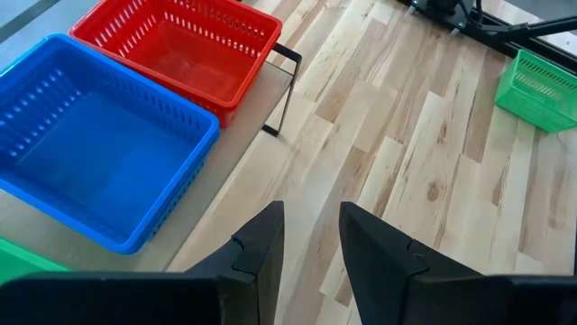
Prompt: At what distance from the camera does the blue basket at pixel (100, 153) appear? A rough figure will do. Don't use digits.
Response: two hundred fifty-two millimetres

Prompt: The spot at (59, 191) vs the spot at (365, 267): is the first one nearer the camera? Reply YES or NO.
Response: NO

Prompt: the depth at the spot at (311, 181)? A rough figure will do. Don't use digits.
Response: four hundred fifty-two millimetres

Prompt: Range to the spot at (29, 84)? A rough figure will do. Don't use digits.
Response: two hundred twenty-two millimetres

